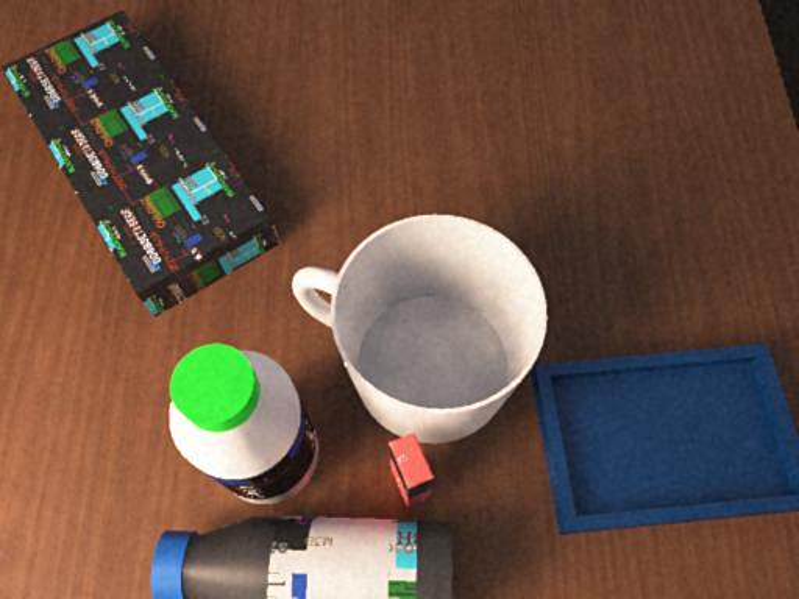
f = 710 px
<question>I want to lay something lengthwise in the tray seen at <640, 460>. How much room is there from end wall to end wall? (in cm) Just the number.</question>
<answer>11</answer>
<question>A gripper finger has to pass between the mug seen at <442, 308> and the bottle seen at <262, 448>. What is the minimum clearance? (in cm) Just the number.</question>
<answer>2</answer>
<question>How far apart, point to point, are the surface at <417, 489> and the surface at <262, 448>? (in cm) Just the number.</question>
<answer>7</answer>
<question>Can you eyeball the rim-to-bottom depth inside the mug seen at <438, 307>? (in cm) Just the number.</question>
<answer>8</answer>
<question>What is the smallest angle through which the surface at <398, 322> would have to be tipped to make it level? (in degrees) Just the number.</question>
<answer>0</answer>
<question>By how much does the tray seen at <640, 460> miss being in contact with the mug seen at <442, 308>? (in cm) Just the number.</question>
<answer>1</answer>
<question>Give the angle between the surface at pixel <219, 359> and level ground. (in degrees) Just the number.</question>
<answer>0</answer>
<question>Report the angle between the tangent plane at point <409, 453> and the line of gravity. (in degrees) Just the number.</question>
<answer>90</answer>
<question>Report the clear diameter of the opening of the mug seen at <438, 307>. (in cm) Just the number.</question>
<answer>9</answer>
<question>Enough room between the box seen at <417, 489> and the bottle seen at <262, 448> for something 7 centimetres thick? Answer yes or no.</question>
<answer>no</answer>
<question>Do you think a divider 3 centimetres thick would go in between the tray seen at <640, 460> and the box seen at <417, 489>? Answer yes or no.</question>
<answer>yes</answer>
